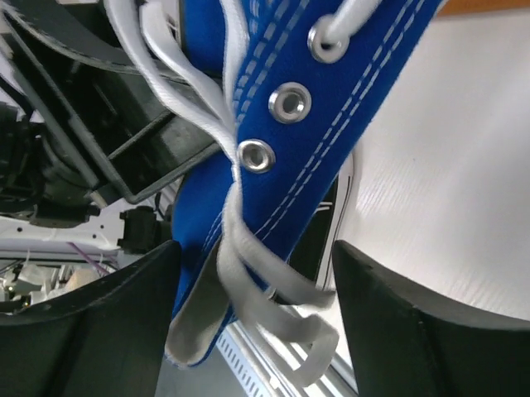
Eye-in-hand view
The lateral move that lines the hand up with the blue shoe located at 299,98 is 0.5 inches right.
